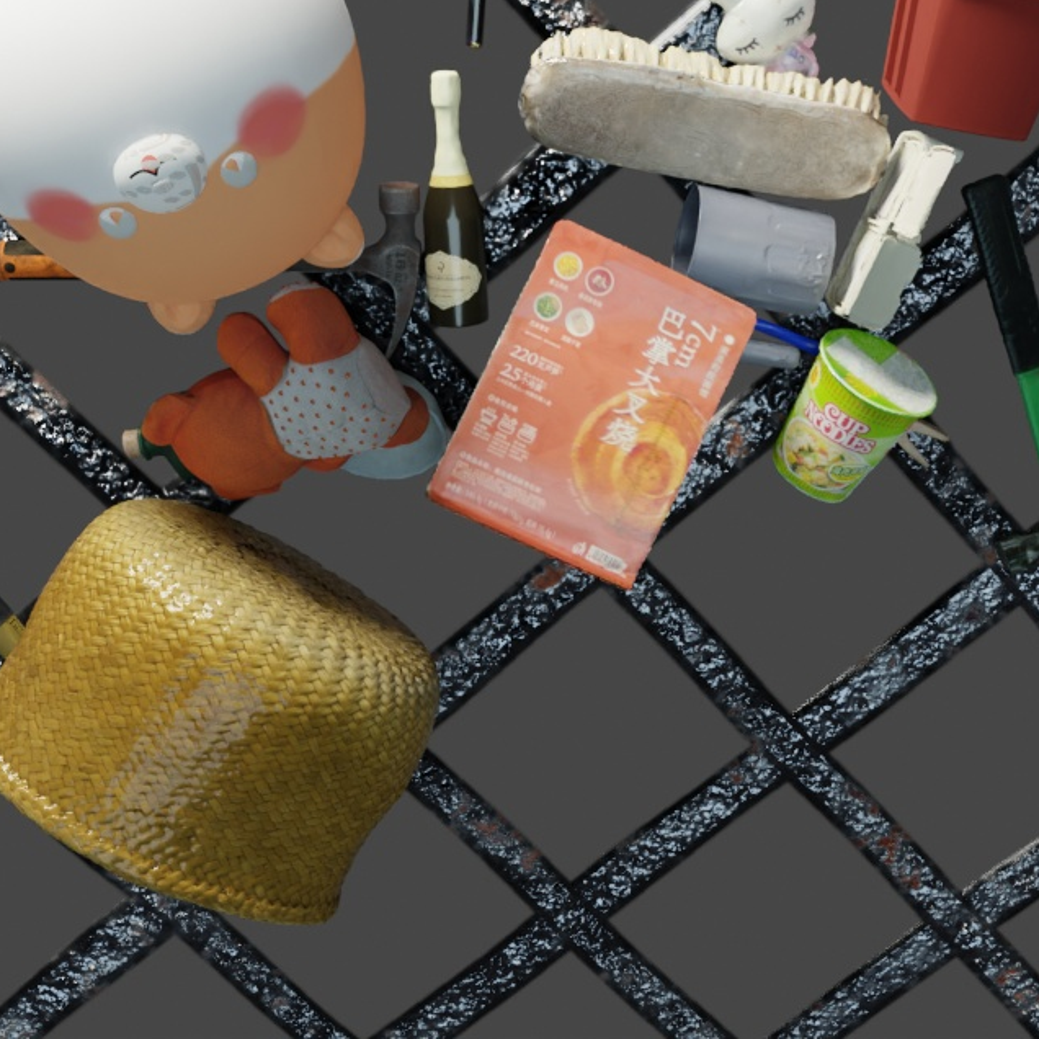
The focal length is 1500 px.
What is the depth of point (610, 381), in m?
1.03
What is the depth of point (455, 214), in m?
1.08
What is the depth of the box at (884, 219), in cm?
105.9
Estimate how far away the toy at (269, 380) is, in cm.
105.7
